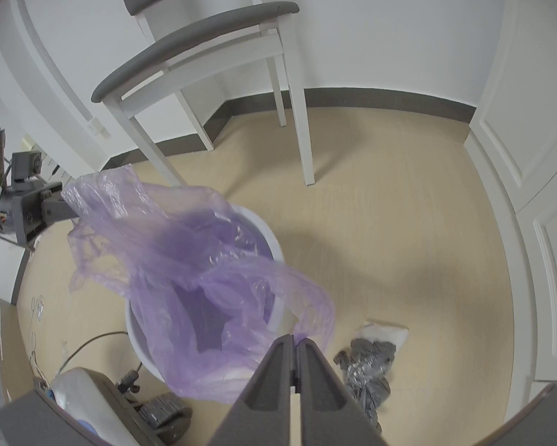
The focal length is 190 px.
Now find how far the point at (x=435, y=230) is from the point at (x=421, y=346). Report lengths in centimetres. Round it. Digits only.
29
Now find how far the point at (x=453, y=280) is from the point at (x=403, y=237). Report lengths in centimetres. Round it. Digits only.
16
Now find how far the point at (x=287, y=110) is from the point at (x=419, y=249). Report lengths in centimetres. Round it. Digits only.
81
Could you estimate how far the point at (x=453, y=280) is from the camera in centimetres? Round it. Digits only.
31
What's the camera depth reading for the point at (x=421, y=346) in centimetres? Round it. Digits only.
27
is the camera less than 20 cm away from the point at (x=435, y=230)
no
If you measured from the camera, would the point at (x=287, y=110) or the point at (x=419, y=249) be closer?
point at (x=419, y=249)
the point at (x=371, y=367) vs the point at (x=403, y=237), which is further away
point at (x=403, y=237)
